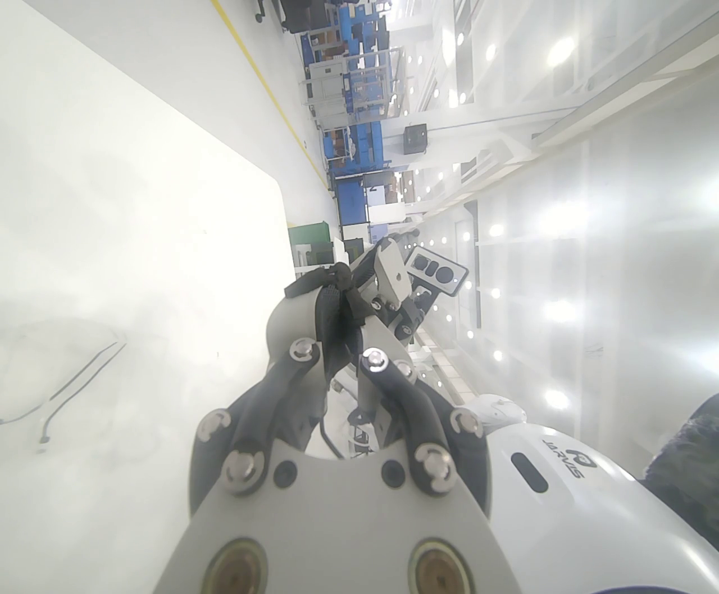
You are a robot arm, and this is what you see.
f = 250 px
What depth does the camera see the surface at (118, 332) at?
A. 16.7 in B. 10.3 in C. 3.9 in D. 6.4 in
B.
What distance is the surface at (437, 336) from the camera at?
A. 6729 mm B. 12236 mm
A.
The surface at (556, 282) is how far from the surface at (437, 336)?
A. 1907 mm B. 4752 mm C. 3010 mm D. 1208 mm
C.
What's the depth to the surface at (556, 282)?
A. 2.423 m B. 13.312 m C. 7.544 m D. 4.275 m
D.
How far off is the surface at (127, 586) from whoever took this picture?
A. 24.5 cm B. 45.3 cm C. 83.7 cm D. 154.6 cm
A.
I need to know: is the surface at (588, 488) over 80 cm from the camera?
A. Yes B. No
B.
